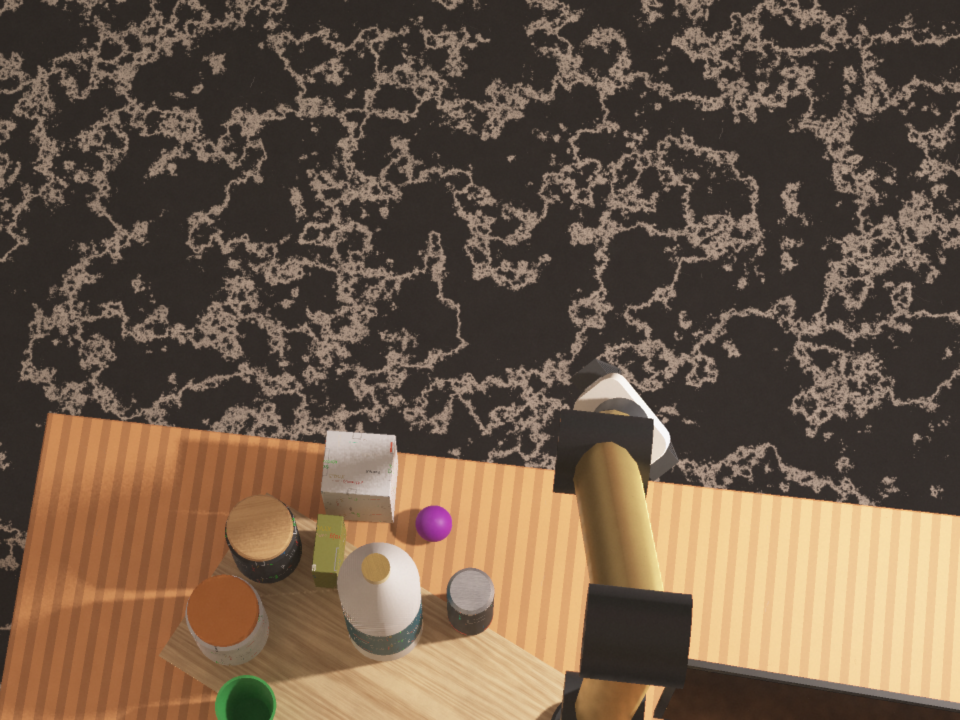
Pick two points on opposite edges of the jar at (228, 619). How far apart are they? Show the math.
True size ≈ 8.3 cm
Opposite edges: (192, 634), (262, 606)
Size in pixels = sqrt((262 - 192)^2 + (634 - 606)^2) = 75 px
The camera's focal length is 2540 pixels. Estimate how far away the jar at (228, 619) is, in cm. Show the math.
Depth = focal length * true size / size in pixels = 2540 * 8.3 / 75 = 281.1 cm
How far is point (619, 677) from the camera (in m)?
2.090
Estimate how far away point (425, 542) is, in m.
2.958
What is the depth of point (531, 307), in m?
3.986
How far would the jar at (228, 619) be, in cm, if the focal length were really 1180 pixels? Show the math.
Depth = focal length * true size / size in pixels = 1180 * 8.3 / 75 = 130.6 cm
